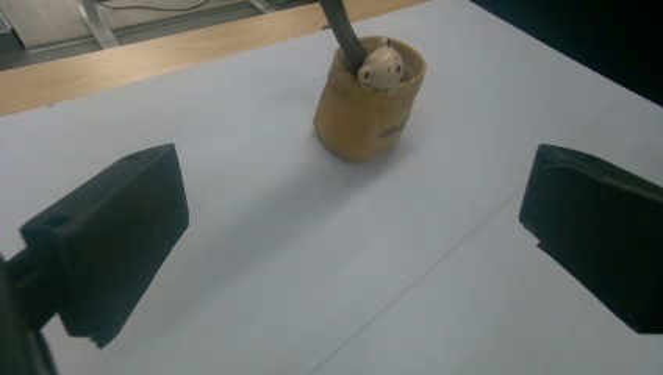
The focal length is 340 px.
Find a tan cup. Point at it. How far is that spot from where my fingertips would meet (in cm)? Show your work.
Where the fingertips would meet: pixel (346, 172), depth ≈ 10.8 cm
Tan cup: pixel (360, 119), depth ≈ 26.1 cm
Ahead = object depth − fingertip depth = 26.1 − 10.8 = 15.3 cm
Right of the fingertips ≈ 1.7 cm
Down from the fingertips ≈ -4.8 cm
Total distance = √(ahead² + right² + down²) = √(15.3² + 1.7² + (-4.8)²) = 16.1 cm
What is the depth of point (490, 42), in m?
0.478
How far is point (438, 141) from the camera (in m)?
0.335
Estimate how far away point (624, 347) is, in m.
0.232
